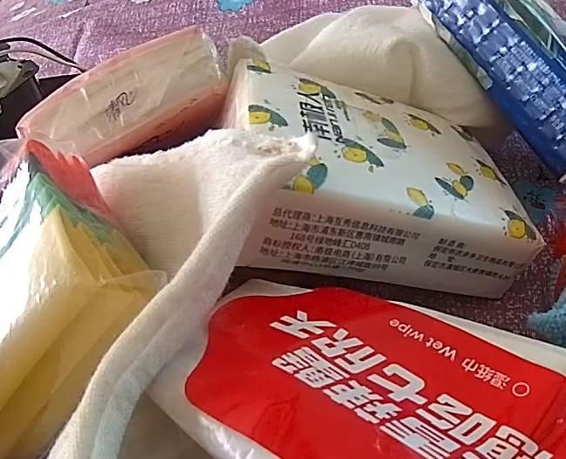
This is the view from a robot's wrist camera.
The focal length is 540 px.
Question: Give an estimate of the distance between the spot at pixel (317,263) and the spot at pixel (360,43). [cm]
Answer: They're about 6.7 cm apart.

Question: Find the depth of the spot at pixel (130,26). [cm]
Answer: Roughly 31.2 cm from the viewpoint.

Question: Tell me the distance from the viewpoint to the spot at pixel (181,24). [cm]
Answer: I'd estimate 29.1 cm.

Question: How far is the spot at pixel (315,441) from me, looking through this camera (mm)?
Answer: Roughly 69 mm from the viewpoint.

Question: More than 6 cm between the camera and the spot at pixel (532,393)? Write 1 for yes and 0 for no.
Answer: 1

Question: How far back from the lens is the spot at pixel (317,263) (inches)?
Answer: Depth: 4.3 in.

